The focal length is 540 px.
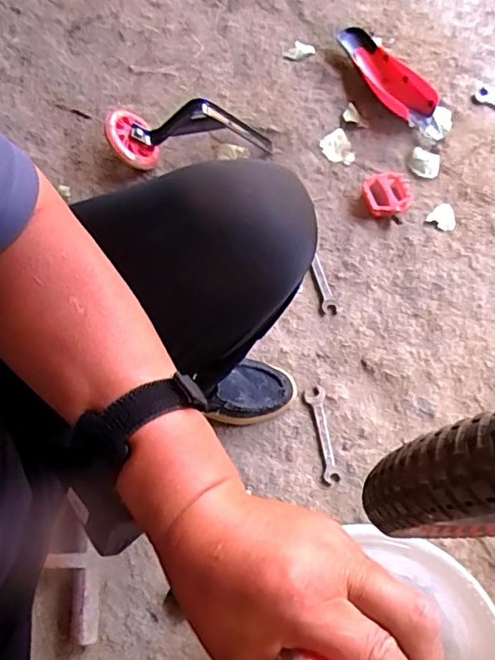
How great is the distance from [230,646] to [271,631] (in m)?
0.030

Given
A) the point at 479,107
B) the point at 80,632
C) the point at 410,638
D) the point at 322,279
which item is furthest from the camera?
the point at 479,107

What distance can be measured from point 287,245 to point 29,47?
99.8 cm

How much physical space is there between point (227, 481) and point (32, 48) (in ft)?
3.647

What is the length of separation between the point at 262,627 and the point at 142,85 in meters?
1.061

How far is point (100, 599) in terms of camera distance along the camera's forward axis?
2.389ft

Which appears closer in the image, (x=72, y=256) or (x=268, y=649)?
(x=268, y=649)

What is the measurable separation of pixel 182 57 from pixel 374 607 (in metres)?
1.117

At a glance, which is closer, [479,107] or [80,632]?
[80,632]

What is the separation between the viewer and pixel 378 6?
45.14 inches

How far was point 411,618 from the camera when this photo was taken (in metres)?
0.218

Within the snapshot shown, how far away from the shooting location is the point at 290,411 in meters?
0.843

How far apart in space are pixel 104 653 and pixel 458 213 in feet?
2.944

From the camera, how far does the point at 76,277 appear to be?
1.001 feet

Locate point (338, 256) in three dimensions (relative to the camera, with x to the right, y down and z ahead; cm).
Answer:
(15.4, -11.7, 94.7)

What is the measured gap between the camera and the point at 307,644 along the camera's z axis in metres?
0.216

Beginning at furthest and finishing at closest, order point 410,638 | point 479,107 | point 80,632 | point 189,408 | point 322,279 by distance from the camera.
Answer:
point 479,107, point 322,279, point 80,632, point 189,408, point 410,638

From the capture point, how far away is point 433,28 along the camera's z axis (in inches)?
43.98

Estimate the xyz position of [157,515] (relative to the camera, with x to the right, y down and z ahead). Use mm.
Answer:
(-47, 98, 269)

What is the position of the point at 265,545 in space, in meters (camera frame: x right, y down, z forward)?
(0.008, 0.102, 0.243)

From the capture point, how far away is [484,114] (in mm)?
1044

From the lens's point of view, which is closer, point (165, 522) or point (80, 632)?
point (165, 522)

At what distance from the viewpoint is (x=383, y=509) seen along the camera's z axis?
364 millimetres
